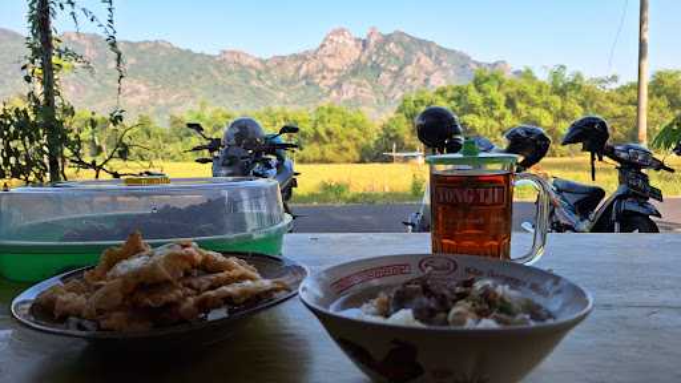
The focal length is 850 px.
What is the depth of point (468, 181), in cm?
80.1
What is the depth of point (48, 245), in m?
0.831
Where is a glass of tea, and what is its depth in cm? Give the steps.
Pixel: (480, 205)
Edges: (427, 161), (543, 245)
Span in the image = √((543 - 427)² + (245 - 161)²) = 143 px
Actual span ≈ 13.6 cm
Distance from the camera = focal length · actual span / span in the image = 850 · 13.6 / 143 = 80.8 cm
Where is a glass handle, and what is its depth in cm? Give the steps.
Pixel: (538, 216)
Edges: (536, 176), (536, 261)
Span in the image = 261 - 176 = 85 px
Actual span ≈ 8.6 cm
Distance from the camera = focal length · actual span / span in the image = 850 · 8.6 / 85 = 86.0 cm
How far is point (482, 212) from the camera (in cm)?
80.7
